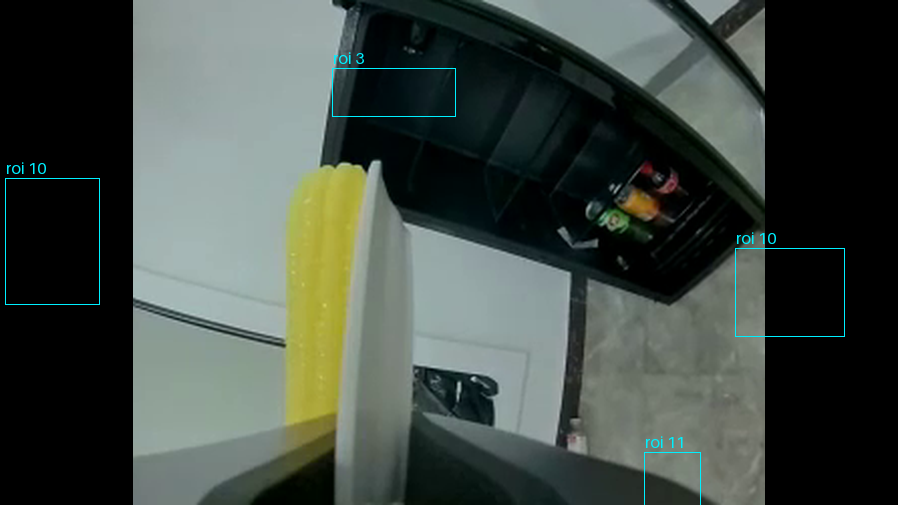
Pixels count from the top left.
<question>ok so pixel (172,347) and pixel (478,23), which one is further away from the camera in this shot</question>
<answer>pixel (172,347)</answer>
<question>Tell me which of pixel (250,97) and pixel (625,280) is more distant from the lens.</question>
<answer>pixel (250,97)</answer>
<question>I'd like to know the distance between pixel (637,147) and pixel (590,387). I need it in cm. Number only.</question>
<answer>86.5</answer>
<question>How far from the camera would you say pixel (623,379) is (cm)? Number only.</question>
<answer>98.2</answer>
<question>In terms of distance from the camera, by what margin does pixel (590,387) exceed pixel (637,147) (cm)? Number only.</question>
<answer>30.5</answer>
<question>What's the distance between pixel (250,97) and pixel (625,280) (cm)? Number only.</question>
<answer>139.8</answer>
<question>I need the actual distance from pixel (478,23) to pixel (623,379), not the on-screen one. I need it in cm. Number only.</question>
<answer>113.3</answer>
